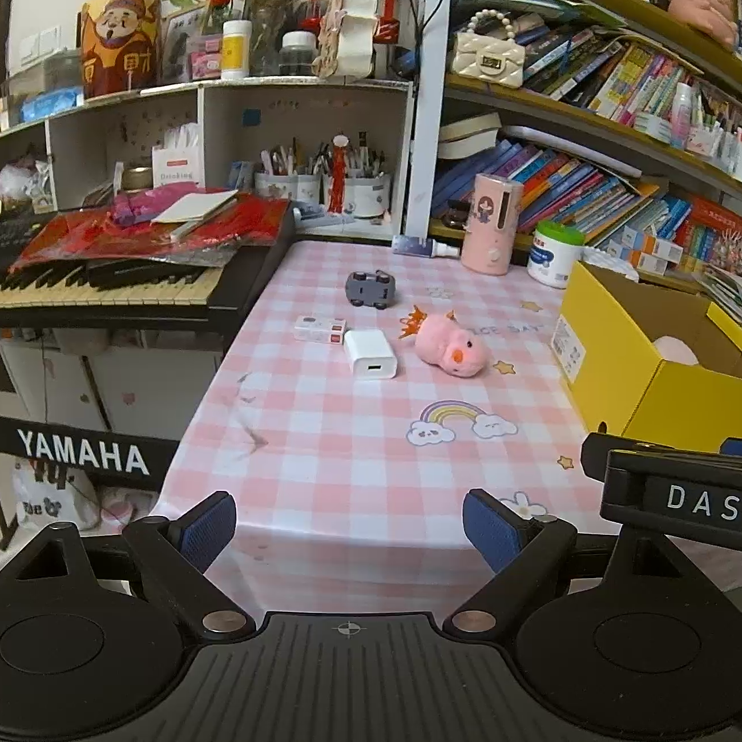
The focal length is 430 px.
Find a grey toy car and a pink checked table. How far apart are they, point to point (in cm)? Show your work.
Grey toy car: pixel (371, 289), depth ~ 51.6 cm
Pink checked table: pixel (349, 457), depth ~ 32.8 cm
Gap in the image plane ~ 18.1 cm
Depth gap = 51.6 - 32.8 = 18.8 cm
Distance = sqrt(gap in the image plane**2 + depth gap**2) = sqrt(18.1**2 + 18.8**2) = 26.1 cm
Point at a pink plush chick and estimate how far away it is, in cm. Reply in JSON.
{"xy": [449, 347], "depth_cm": 40.5}
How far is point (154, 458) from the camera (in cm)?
82.9
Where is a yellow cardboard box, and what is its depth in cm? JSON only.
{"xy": [692, 400], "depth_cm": 27.5}
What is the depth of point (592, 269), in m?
0.425
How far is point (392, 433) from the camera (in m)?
0.352
